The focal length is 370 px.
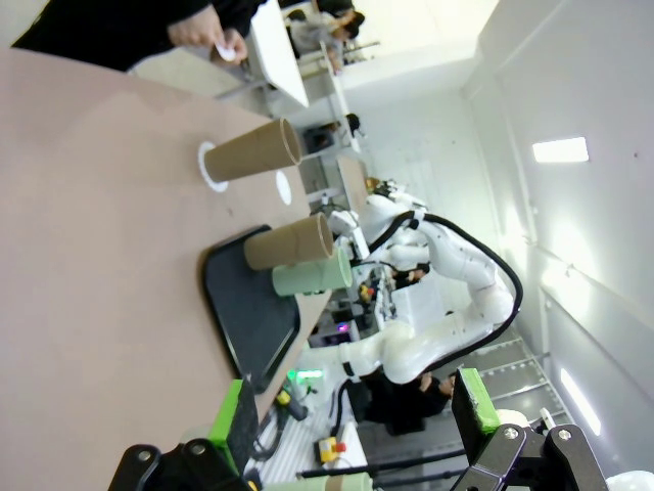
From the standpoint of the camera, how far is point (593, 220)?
238.3 centimetres

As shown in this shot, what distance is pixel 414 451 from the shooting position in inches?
139.21

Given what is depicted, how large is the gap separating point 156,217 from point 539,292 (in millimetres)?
4370

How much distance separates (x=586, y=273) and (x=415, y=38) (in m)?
3.188

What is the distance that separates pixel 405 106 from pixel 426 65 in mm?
1538

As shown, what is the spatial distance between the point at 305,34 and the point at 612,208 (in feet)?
10.045

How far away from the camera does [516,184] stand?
3874mm

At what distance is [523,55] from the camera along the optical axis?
2.680m

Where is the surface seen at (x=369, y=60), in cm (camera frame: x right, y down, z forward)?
(45.4, -204.1, 362.0)

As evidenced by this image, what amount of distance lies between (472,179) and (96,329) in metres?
5.336

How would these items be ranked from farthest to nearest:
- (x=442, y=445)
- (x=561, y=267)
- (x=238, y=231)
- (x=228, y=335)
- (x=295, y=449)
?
(x=442, y=445), (x=561, y=267), (x=295, y=449), (x=238, y=231), (x=228, y=335)

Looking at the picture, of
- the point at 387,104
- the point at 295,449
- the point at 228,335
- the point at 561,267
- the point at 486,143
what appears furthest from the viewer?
the point at 387,104

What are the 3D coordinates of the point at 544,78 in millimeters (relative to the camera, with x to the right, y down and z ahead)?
(1800, -1441, 2492)

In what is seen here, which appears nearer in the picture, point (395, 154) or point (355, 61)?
point (355, 61)

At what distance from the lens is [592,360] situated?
2684 mm

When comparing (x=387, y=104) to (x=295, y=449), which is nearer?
(x=295, y=449)

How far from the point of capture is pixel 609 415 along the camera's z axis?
2.339m

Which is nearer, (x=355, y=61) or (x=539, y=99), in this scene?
(x=539, y=99)

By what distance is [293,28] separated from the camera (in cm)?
320.5

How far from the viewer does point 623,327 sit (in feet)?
6.948

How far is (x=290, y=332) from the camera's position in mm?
828

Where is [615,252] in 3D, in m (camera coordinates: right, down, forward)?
(2.091, -0.002, 2.133)

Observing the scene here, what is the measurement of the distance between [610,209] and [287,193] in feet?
7.766
